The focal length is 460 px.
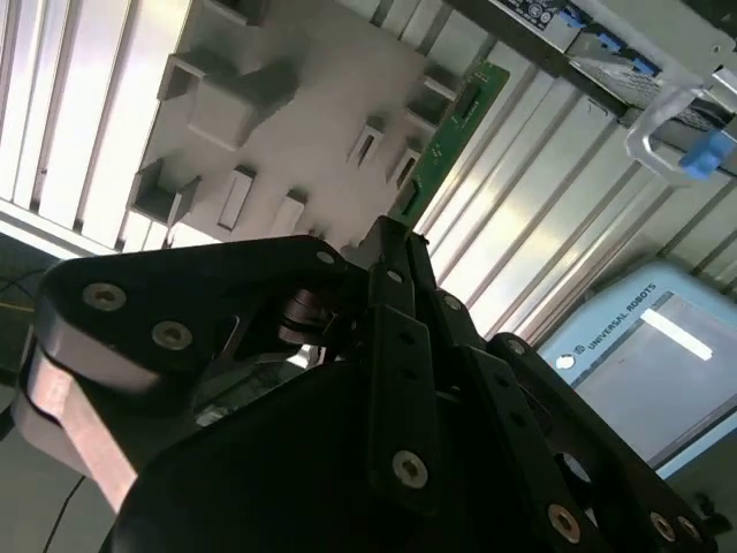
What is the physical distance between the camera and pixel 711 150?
0.679 feet

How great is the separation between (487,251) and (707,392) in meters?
0.285

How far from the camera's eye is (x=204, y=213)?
399 mm

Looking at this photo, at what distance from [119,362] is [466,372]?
0.067 m

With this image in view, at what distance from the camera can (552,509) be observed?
2.66 inches

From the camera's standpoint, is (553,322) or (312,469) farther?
(553,322)

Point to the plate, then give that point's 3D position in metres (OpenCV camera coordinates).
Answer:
(312, 104), at (-0.042, -0.130, 0.351)

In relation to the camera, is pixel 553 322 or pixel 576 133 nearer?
pixel 576 133

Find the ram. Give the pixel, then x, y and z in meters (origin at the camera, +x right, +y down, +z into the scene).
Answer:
(455, 114), at (0.032, -0.057, 0.164)

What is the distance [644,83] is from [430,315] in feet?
0.698

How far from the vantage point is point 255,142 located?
0.366 m

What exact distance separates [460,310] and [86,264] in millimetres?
92

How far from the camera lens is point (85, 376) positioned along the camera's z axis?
0.230 ft

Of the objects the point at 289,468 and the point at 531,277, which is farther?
the point at 531,277

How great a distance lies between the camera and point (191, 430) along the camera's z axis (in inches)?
2.85

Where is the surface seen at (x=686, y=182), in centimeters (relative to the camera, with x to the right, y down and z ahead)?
(17.0, -4.8, 23.9)

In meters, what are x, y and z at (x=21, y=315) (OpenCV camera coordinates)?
(-1.126, 0.137, 1.469)

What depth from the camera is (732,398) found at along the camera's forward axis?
1.548ft

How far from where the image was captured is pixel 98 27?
0.336 metres
